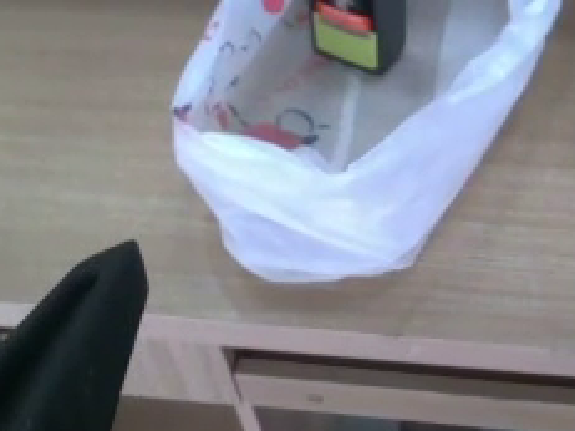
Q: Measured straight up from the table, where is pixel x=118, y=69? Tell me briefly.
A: It's 0.000 meters up.
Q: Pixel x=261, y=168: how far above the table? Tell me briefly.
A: Its height is 0.090 meters.
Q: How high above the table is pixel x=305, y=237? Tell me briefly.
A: It's 0.052 meters up.
